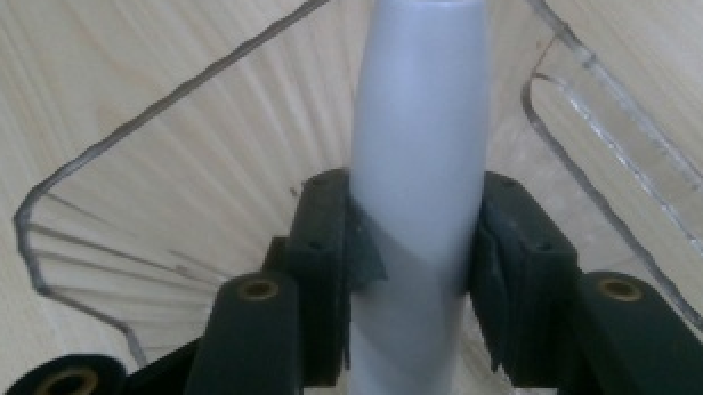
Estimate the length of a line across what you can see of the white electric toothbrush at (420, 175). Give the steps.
Real size ≈ 2.3 cm
Opposite edges: (351, 171), (481, 179)
Size in pixels = √((481 - 351)² + (179 - 171)²) = 130 px
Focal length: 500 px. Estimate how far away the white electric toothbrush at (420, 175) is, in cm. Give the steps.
Distance from the camera = focal length × real size / size in pixels = 500 × 2.3 / 130 = 8.8 cm
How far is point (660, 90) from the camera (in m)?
0.199
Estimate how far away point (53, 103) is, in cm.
20.6
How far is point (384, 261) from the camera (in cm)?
9.1
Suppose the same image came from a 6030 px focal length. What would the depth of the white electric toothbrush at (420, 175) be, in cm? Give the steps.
Distance from the camera = focal length × real size / size in pixels = 6030 × 2.3 / 130 = 106.7 cm
